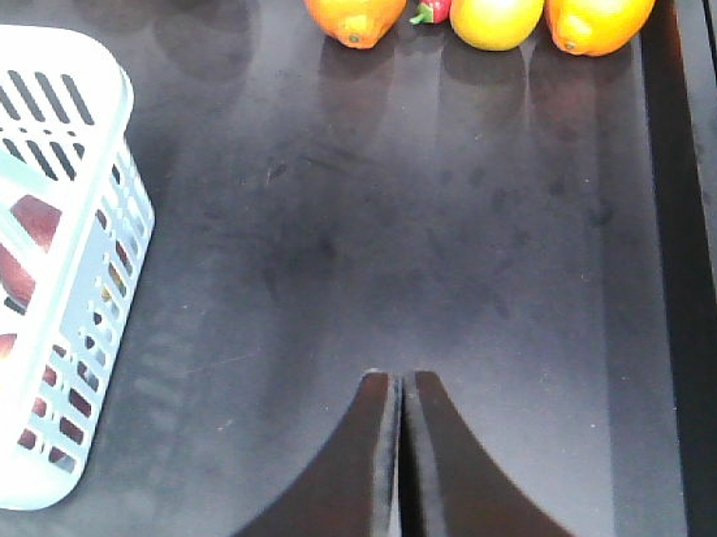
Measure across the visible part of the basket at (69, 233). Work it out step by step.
True size ≈ 27.1 cm
Edges: (69, 31), (69, 492)
Size in pixels = 492 - 31 = 461 px
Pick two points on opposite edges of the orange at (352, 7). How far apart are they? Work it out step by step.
True size ≈ 8.3 cm
Edges: (307, 7), (404, 7)
Size in pixels = 404 - 307 = 97 px
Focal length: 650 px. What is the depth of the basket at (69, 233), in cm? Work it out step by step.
Depth = focal length × true size / size in pixels = 650 × 27.1 / 461 = 38.2 cm
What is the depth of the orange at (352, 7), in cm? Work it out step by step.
Depth = focal length × true size / size in pixels = 650 × 8.3 / 97 = 55.6 cm
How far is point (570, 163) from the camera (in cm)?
53.9
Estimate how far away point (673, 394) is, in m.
0.44
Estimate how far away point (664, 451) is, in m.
0.43
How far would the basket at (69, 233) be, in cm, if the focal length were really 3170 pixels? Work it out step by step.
Depth = focal length × true size / size in pixels = 3170 × 27.1 / 461 = 186.3 cm
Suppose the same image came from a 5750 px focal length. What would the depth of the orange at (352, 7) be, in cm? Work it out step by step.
Depth = focal length × true size / size in pixels = 5750 × 8.3 / 97 = 492.0 cm
